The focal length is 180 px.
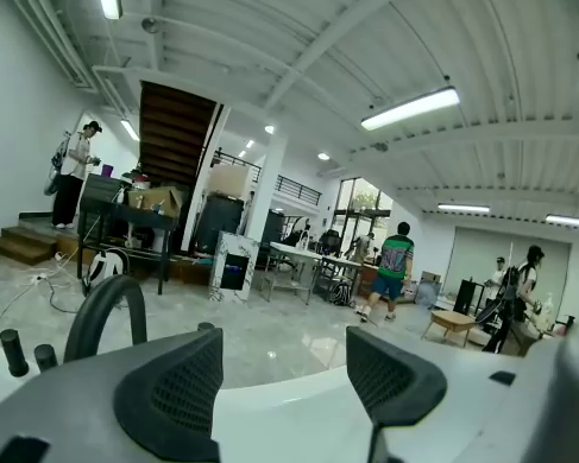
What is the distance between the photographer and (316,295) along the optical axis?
3282 mm

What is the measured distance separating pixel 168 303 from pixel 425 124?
3781mm

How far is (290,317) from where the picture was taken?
204.5cm

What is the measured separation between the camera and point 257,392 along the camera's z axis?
328mm

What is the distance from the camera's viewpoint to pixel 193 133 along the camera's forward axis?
9.438 ft

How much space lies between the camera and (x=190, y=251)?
243.8 centimetres

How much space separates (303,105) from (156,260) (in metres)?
2.858

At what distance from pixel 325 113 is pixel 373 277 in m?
3.462

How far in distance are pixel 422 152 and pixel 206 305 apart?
3.889m

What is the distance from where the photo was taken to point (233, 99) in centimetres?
218.9

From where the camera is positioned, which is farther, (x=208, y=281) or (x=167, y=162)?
(x=167, y=162)

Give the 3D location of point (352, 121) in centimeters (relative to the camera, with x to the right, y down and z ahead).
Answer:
(95.6, -168.9, 246.2)

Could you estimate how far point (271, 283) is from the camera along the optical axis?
2.421m

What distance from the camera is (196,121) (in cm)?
270.4

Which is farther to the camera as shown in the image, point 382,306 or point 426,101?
point 382,306

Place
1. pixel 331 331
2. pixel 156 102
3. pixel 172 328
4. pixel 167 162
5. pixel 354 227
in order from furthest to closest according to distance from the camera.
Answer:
1. pixel 354 227
2. pixel 167 162
3. pixel 156 102
4. pixel 331 331
5. pixel 172 328

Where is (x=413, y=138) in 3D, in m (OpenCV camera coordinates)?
(1.858, -1.436, 2.271)

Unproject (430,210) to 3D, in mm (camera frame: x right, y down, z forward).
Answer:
(4489, -723, 4888)

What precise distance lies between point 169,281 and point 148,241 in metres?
0.690

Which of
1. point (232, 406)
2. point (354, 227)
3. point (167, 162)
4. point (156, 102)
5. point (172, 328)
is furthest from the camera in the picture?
point (354, 227)

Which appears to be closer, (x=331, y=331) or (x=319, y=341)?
(x=319, y=341)

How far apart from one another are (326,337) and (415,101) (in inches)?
103.97

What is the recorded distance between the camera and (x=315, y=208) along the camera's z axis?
5.900m
